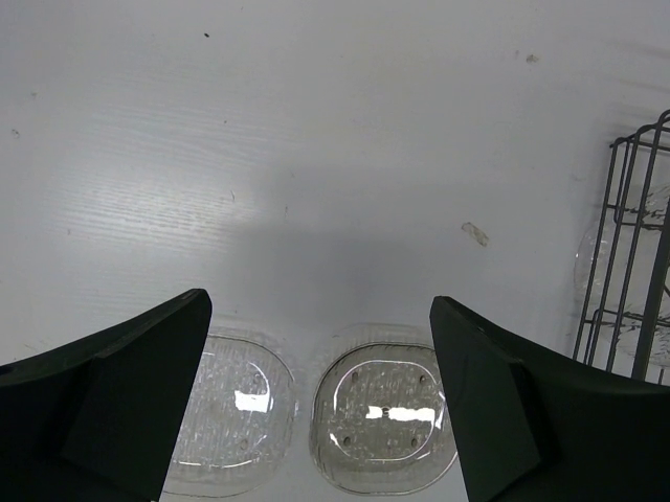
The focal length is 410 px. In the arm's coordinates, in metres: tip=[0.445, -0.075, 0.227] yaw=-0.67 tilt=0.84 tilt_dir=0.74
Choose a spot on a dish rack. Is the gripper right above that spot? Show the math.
Dish rack: at (629, 217)
Spot straight below the gripper: (286, 261)
Gap right in the picture ≈ 0.331 m
Gap up in the picture ≈ 0.044 m
Picture right, in the arm's axes = (cos(yaw), sin(yaw)) = (cos(-0.67), sin(-0.67)) = (0.784, -0.621)
Picture up, in the arm's axes = (-sin(yaw), cos(yaw)) = (0.621, 0.784)
Move = gap right * picture right + gap up * picture up = 0.331 * (0.784, -0.621) + 0.044 * (0.621, 0.784) = (0.287, -0.171) m
Goal = tip + move = (0.445, -0.075) + (0.287, -0.171) = (0.732, -0.246) m
Length of the move = sqrt(0.287^2 + (-0.171)^2) = 0.334 m
Lined up (within 0.02 m)? 0.334 >= 0.02, so no
